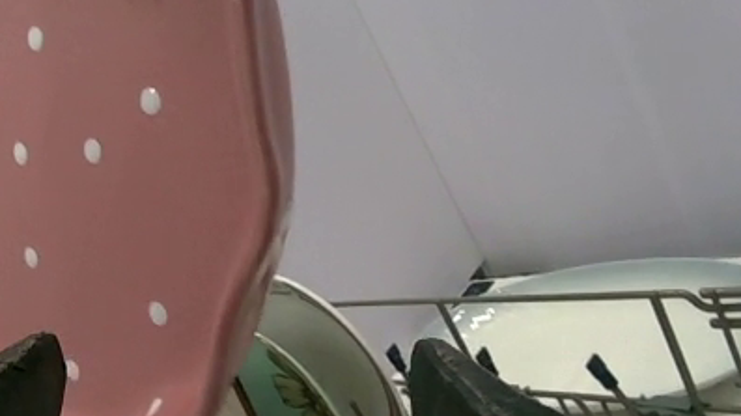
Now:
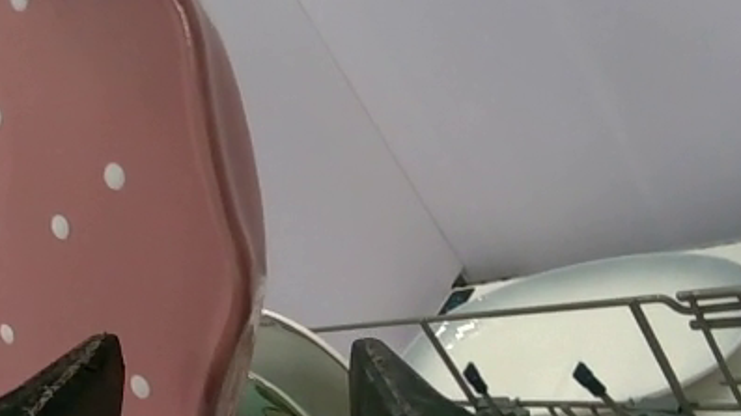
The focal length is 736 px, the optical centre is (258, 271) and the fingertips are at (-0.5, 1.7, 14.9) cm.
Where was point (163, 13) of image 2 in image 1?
out of view
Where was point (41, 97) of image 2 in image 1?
[85, 22]
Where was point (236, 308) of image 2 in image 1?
[259, 238]
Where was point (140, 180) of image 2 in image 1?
[176, 106]
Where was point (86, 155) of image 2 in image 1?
[124, 81]
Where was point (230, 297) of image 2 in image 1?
[254, 227]
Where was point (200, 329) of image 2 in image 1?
[221, 260]
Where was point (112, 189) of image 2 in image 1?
[148, 114]
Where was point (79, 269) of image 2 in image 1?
[107, 195]
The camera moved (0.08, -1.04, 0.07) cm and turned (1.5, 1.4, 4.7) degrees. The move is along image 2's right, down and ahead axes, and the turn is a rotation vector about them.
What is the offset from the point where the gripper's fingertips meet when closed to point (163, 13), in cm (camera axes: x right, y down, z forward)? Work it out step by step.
In image 1: out of view, so can't triangulate
Estimated depth ≈ 14.4 cm
Right of the camera = (x - centre x) × depth / focal length = (163 - 258) × 14.4 / 736 = -1.9 cm
Down from the camera = (y - centre y) × depth / focal length = (13 - 271) × 14.4 / 736 = -5.0 cm
From the fingertips = (right, down, depth) - fingertips = (-1.9, -5.0, 14.4) - (-0.5, 1.7, 14.9) = (-1.4, -6.7, -0.5) cm
Is that point where the fingertips would close? no
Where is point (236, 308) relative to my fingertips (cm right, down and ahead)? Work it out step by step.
In image 1: (259, 238)
Lens distortion: small
Corrected for the turn = (259, 238) rotated by (-1.5, -1.4, -4.7) degrees = (239, 258)
Parallax in y = 258 - 308 = -50 px
Pixels from centre = 258 - 271 = -13 px
Depth = (focal length × move down - pixels from centre × move ahead) / parallax = (736 × (-1.04) - (-13) × 0.07) / (-50) = (-765.44 - (-0.91)) / (-50) = -764.53 / (-50) = 15.3 cm
Right of the camera = (x - centre x) × depth / focal length = (236 - 258) × 15.3 / 736 = -0.5 cm
Down from the camera = (y - centre y) × depth / focal length = (308 - 271) × 15.3 / 736 = 0.8 cm
From the fingertips = (right, down, depth) - fingertips = (-0.5, 0.8, 15.3) - (-0.5, 1.7, 14.9) = (0.0, -0.9, 0.4) cm
Is that point where the fingertips would close? maybe
